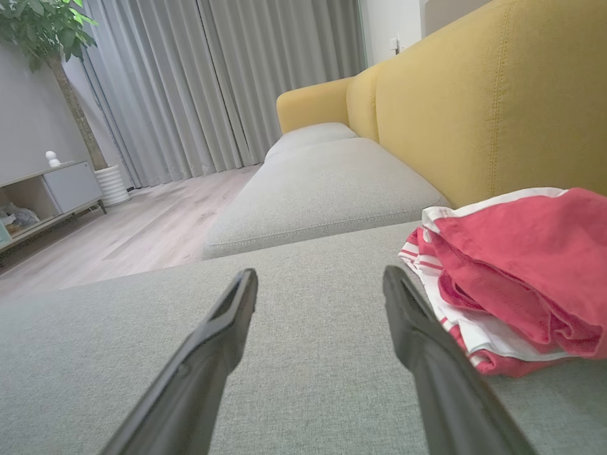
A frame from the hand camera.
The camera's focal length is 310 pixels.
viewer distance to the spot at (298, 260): 1.3 feet.
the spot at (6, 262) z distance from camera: 6.9 feet.
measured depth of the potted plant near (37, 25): 8.4 feet.
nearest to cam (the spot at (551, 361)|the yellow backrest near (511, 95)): The spot at (551, 361).
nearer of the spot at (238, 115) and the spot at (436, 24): The spot at (436, 24).
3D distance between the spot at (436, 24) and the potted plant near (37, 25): 9.9 feet.
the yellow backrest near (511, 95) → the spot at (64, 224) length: 11.2 feet.
